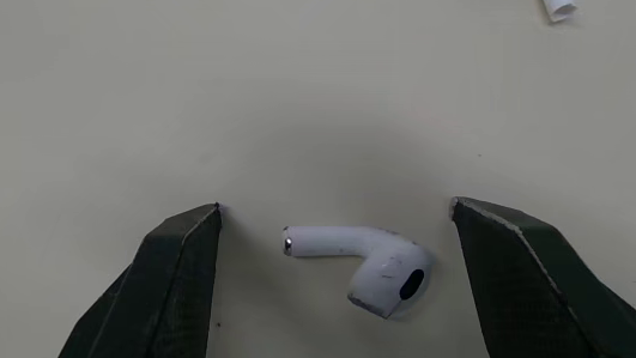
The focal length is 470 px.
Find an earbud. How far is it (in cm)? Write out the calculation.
Pixel: (391, 279)
Edges: (290, 226), (423, 292)
Size in pixels = √((423 - 290)² + (292 - 226)²) = 148 px
Actual size ≈ 3.0 cm
Distance from the camera = focal length × actual size / size in pixels = 470 × 3.0 / 148 = 9.5 cm
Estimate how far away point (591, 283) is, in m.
0.06
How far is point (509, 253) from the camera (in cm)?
7.6
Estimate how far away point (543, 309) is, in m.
0.07
